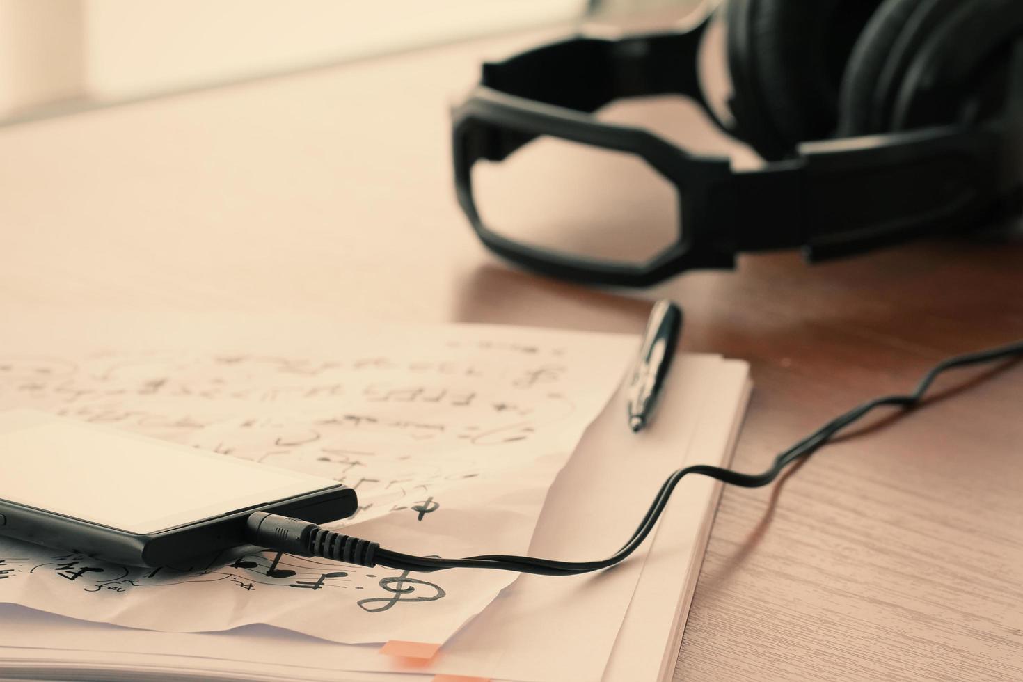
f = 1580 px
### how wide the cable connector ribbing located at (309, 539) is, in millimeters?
~9 mm

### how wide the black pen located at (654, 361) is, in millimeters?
~12 mm

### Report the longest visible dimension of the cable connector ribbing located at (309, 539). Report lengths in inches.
~1.5 in

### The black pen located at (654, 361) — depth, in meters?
~0.602 m

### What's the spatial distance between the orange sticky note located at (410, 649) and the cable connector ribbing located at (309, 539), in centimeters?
~5.0 cm

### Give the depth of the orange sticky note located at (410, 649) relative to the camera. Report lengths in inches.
~16.7 in

